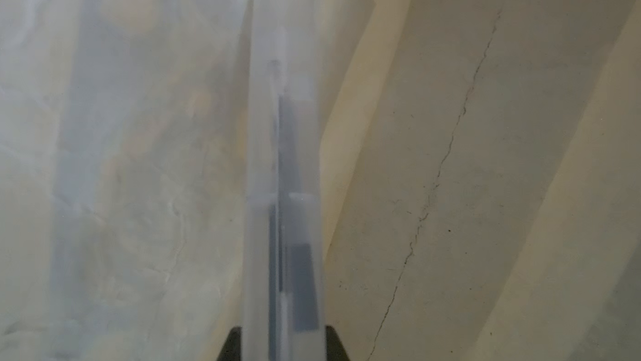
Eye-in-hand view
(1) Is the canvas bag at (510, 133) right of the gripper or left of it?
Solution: right
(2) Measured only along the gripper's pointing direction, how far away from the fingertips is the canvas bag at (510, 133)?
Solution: roughly 0.121 m
